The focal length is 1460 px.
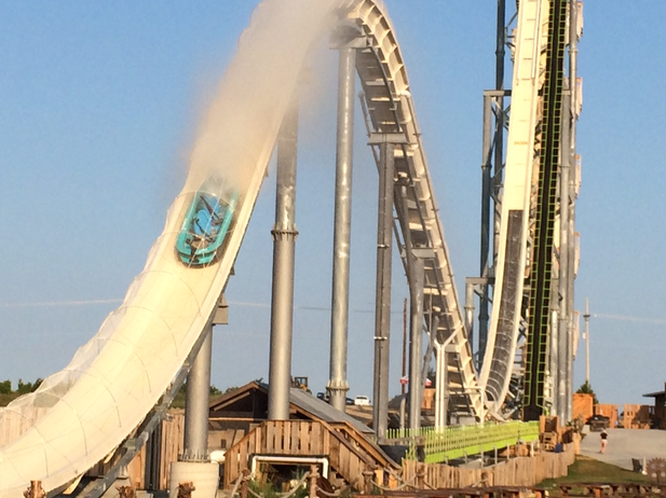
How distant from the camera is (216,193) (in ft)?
83.0

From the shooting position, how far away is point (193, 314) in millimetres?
23899

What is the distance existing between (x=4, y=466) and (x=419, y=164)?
2156cm

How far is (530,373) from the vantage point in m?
58.8

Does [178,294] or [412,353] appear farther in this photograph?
[412,353]

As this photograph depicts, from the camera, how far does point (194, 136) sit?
2602 centimetres

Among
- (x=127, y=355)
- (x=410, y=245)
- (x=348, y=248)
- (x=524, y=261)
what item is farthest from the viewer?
(x=524, y=261)

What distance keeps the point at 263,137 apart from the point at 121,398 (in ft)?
20.2

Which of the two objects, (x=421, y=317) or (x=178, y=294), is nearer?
(x=178, y=294)

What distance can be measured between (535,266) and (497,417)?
11.5m

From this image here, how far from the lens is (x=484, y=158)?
64.2 m

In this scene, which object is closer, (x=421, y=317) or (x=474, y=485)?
(x=474, y=485)

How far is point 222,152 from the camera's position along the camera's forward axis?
25.7 m

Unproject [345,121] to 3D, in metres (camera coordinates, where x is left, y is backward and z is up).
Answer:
(-0.30, -34.20, 3.00)

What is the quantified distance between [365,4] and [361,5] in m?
0.34

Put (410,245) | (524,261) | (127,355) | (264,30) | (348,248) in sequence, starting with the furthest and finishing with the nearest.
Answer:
(524,261) → (410,245) → (348,248) → (264,30) → (127,355)

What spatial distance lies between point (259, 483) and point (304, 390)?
1291cm

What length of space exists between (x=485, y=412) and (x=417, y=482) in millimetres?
20770

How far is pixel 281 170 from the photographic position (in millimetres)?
29242

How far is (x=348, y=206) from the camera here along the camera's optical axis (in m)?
34.8

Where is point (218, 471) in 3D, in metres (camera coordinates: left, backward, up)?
(2.06, -26.49, -4.01)

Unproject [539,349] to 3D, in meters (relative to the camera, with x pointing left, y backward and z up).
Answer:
(-8.33, -59.11, -4.08)

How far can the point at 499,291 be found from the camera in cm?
5668
